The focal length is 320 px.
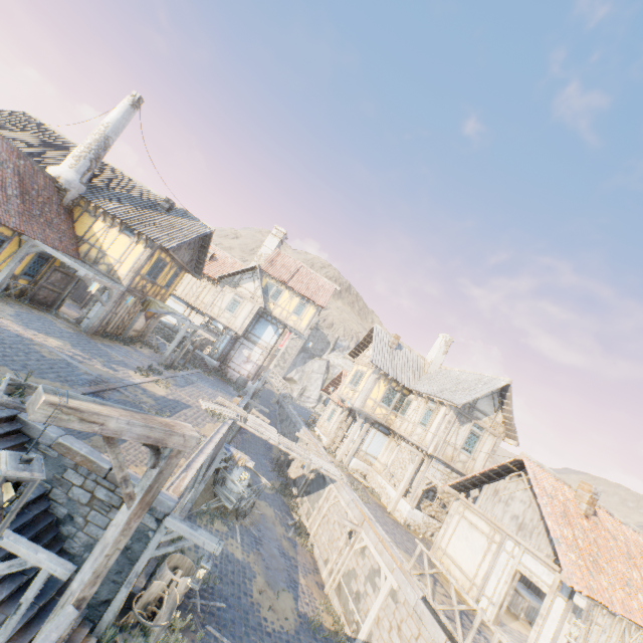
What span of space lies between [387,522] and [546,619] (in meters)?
6.97

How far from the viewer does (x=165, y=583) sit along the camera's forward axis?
8.18m

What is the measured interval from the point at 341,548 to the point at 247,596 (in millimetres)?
5166

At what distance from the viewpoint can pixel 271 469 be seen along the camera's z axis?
24188 millimetres

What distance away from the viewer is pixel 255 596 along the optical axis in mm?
11242

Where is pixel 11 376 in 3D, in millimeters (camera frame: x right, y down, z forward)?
(-7946, 1404, 8242)

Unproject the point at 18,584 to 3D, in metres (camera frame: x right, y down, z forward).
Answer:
(-5.59, 4.85, 5.93)

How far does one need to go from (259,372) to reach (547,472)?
70.3 feet

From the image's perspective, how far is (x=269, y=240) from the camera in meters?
31.4

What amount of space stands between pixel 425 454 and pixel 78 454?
54.8 feet

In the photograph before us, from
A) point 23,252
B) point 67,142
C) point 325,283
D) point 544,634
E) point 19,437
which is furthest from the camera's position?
point 325,283

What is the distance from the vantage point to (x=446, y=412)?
18.5 meters

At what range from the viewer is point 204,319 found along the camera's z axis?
27984 mm

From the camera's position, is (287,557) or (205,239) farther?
(205,239)

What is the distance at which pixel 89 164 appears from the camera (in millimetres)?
16828

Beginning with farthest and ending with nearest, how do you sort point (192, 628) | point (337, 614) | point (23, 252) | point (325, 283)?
point (325, 283)
point (23, 252)
point (337, 614)
point (192, 628)

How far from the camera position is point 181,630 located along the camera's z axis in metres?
8.55

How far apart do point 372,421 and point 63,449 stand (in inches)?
738

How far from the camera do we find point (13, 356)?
32.0 feet

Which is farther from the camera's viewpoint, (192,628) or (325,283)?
(325,283)

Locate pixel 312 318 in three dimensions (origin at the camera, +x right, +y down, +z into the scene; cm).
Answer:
(-78, -23, 2939)

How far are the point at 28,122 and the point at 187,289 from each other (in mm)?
14551
